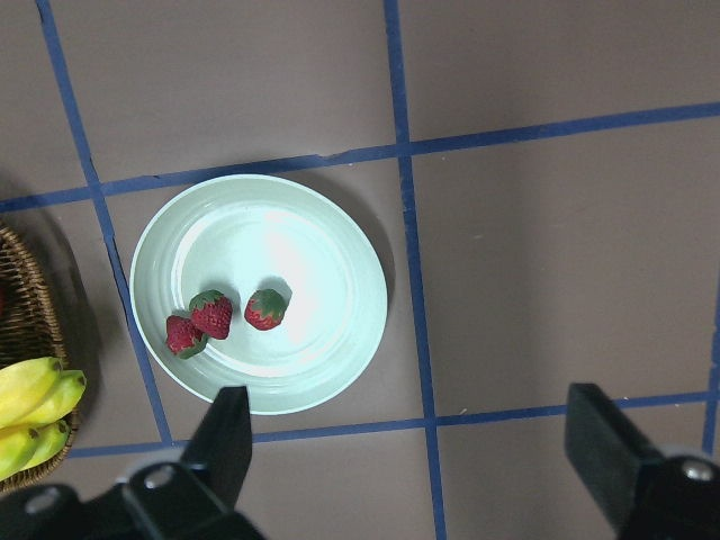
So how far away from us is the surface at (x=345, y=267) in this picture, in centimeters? About 40.8 cm.
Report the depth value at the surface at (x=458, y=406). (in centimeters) The camera is 45.6 cm from the surface at (x=458, y=406).
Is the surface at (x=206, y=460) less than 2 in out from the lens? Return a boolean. false
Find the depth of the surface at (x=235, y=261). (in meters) Approximately 0.414 m.
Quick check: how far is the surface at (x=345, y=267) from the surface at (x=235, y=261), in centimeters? Estimated: 8.7 cm.
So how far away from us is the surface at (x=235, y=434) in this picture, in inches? That's 5.1 in.
